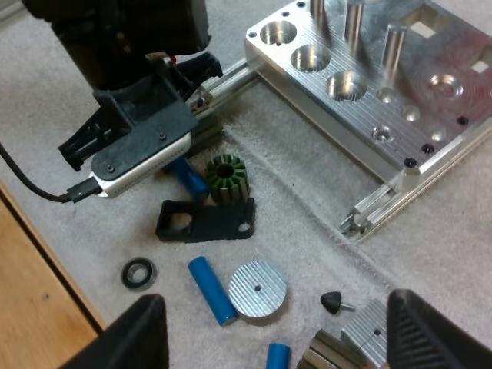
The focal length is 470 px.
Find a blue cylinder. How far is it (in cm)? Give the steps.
Location: (223, 309)
Opposite edges: (195, 259), (230, 322)
Size in pixels = √((230 − 195)² + (322 − 259)²) = 72 px
Physical size ≈ 6.5 cm
Depth = focal length × physical size / size in pixels = 470 × 6.5 / 72 = 42.4 cm
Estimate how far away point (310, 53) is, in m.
0.483
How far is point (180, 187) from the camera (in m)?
0.483
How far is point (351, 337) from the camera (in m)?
0.369
